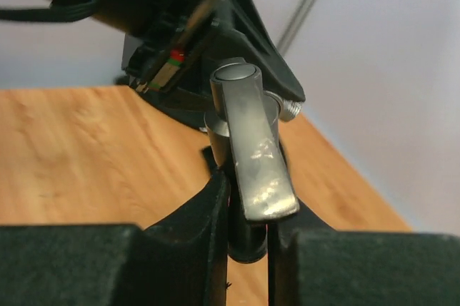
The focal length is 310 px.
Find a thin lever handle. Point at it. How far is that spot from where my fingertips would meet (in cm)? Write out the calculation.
Where the fingertips would meet: at (251, 173), depth ≈ 14.9 cm
Thin lever handle: at (270, 202), depth ≈ 8.6 cm
Ahead = object depth − fingertip depth = 8.6 − 14.9 = -6.3 cm
Right of the fingertips ≈ 0.8 cm
Down from the fingertips ≈ 0.0 cm
Total distance = √(ahead² + right² + down²) = √((-6.3)² + 0.8² + 0.0²) = 6.4 cm
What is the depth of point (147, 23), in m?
0.155
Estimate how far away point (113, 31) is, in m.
0.566
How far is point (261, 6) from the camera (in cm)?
74.7
